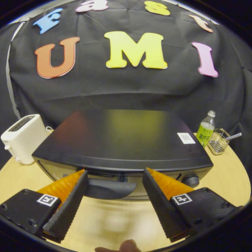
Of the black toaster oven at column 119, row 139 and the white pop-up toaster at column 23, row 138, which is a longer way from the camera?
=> The white pop-up toaster
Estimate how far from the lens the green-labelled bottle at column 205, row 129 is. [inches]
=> 13.0 inches
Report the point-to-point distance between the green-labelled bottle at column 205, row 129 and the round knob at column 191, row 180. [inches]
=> 11.0 inches
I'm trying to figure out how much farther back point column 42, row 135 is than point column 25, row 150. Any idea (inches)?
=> 4.4 inches
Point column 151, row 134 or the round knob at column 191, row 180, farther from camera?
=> Point column 151, row 134
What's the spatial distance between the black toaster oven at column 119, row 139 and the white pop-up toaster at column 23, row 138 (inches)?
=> 14.5 inches
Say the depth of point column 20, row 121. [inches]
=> 12.8 inches
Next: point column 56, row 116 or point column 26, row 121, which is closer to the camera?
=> Point column 26, row 121
